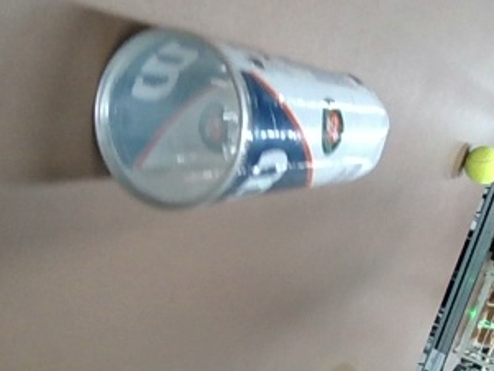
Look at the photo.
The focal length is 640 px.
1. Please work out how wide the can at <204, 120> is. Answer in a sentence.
For the can at <204, 120>, the width is 7.0 cm.
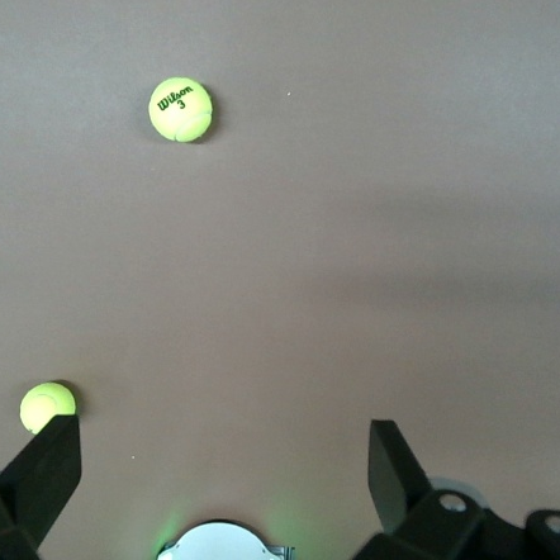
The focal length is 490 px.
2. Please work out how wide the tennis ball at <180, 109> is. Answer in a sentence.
For the tennis ball at <180, 109>, the width is 6.7 cm.
